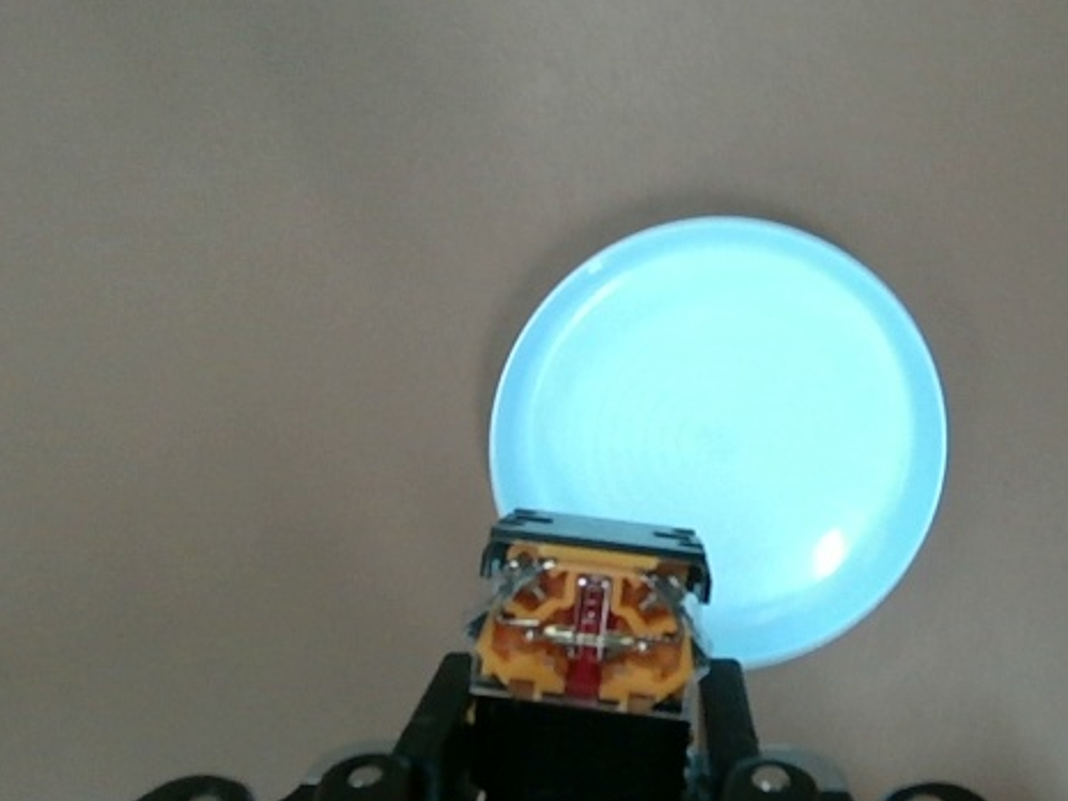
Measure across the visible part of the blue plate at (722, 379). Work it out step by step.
True size: about 18.3 cm
Edges: (548, 300), (920, 545)
Size in the image = sqrt((920 - 548)^2 + (545 - 300)^2) = 445 px
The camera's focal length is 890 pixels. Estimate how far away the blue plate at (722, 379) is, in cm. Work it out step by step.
Distance from the camera = focal length * true size / size in the image = 890 * 18.3 / 445 = 36.6 cm
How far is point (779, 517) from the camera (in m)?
0.380
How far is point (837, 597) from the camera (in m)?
0.378
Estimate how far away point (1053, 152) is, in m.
0.363
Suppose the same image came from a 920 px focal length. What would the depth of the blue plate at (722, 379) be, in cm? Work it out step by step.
Distance from the camera = focal length * true size / size in the image = 920 * 18.3 / 445 = 37.8 cm
